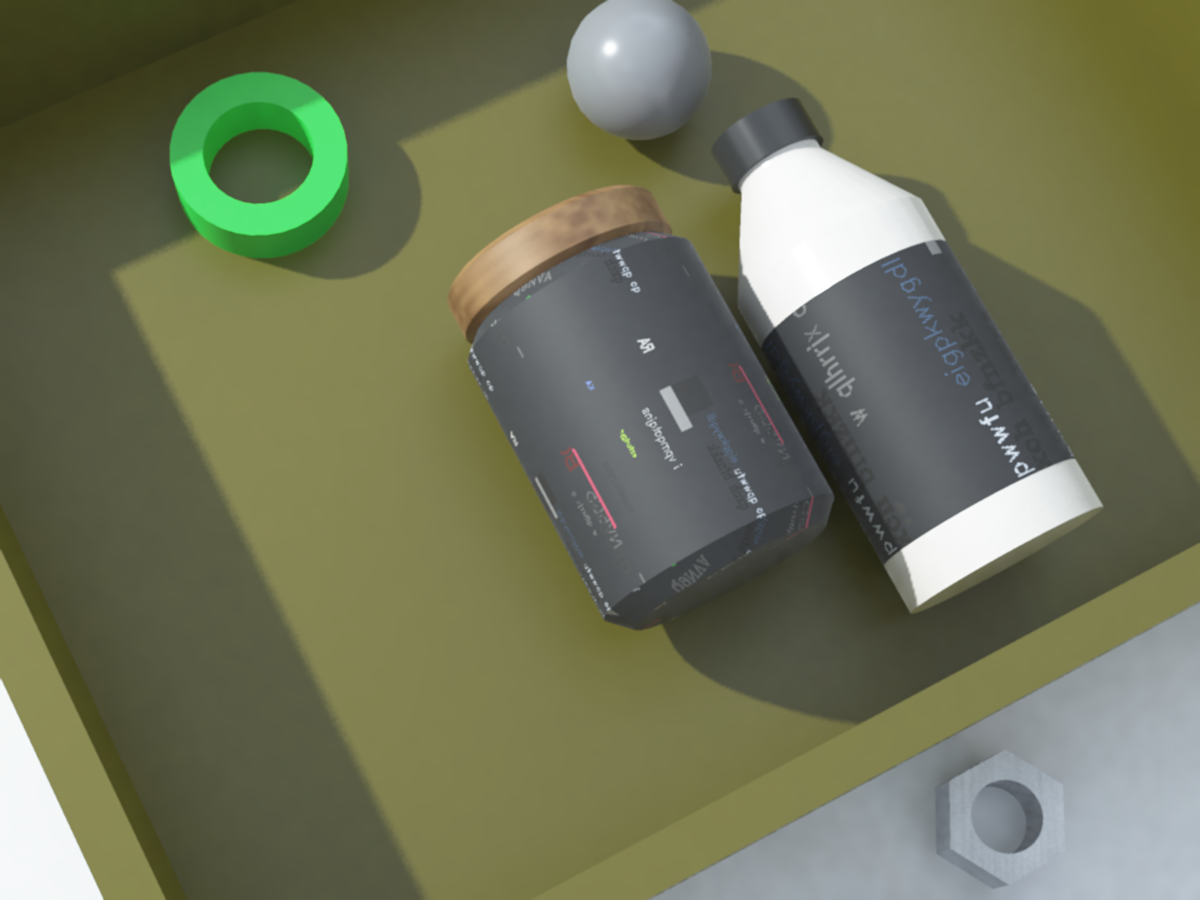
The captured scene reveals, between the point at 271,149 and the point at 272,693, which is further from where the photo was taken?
the point at 271,149

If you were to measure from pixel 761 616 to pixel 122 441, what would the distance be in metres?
0.190

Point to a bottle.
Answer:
(893, 364)

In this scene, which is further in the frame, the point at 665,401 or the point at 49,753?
the point at 665,401

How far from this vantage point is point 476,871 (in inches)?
22.99

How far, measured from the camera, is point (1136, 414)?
0.636 m

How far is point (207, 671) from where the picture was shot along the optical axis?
0.592 meters

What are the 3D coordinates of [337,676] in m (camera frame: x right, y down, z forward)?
(-0.073, 0.063, 0.595)

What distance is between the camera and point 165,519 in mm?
603

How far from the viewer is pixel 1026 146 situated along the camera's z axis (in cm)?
65.6

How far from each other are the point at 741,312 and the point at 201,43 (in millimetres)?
184

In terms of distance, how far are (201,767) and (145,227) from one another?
0.525ft

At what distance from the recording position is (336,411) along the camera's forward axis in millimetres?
615

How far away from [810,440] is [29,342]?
22.8 centimetres

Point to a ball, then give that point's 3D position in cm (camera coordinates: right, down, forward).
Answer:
[639, 67], at (1.1, -10.9, 60.8)

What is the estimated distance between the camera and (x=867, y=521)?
23.06 inches

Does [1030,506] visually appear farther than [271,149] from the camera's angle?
No

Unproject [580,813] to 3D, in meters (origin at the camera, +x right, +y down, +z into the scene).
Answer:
(-0.005, 0.101, 0.590)

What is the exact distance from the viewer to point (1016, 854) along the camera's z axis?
1.914 ft
